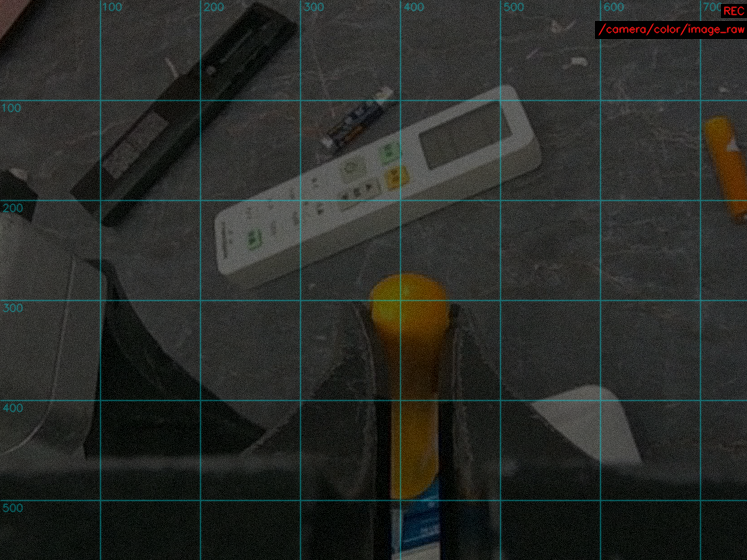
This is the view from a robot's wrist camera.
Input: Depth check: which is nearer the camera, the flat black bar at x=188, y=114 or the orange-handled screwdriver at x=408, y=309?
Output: Should be the orange-handled screwdriver.
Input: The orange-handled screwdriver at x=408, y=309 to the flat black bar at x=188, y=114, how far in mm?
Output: Close to 287 millimetres.
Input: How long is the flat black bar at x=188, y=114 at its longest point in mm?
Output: close to 147 millimetres
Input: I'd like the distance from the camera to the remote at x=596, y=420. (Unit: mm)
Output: It's 224 millimetres away.
